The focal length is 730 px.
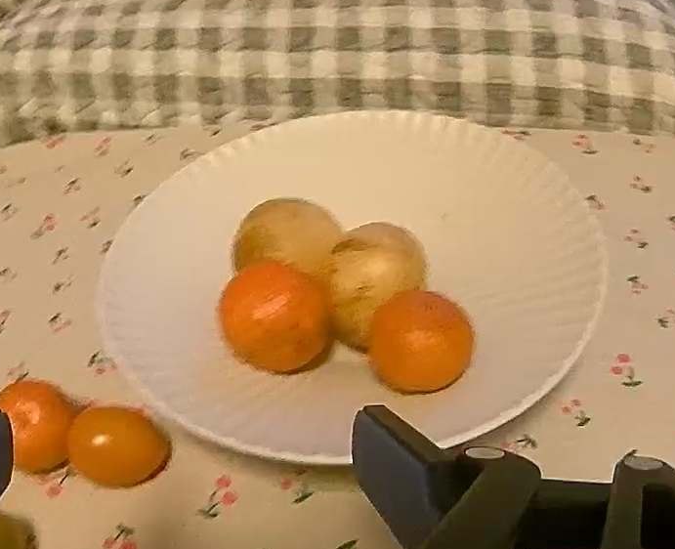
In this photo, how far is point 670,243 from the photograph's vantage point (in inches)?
13.61

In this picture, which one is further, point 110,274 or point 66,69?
point 66,69

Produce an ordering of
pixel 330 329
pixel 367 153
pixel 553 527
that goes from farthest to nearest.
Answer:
pixel 367 153
pixel 330 329
pixel 553 527

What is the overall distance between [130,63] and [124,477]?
289 millimetres

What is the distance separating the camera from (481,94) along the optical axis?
41.6cm

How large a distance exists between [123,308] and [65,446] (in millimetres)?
61

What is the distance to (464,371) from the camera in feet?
0.860

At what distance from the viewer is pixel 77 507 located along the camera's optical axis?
258 mm

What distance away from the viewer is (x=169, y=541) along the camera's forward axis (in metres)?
0.247

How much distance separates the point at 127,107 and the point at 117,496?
278 millimetres

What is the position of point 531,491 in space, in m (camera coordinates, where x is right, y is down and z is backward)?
(0.026, 0.027, -0.088)

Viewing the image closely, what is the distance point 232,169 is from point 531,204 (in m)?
0.147

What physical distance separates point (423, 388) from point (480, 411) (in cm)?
2.6

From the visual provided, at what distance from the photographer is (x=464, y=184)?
0.341 meters

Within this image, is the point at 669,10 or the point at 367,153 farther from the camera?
the point at 669,10

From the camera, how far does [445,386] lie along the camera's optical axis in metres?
0.256

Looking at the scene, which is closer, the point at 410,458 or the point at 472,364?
the point at 410,458

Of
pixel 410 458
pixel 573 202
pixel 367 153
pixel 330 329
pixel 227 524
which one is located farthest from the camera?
pixel 367 153

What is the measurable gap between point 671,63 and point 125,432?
366 mm

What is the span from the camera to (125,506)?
25.9cm

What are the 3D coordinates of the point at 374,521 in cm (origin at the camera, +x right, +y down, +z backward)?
(1.6, 8.7, -24.8)

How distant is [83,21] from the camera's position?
45.9 centimetres

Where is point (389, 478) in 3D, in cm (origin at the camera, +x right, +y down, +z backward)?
(0.9, 3.3, -11.5)
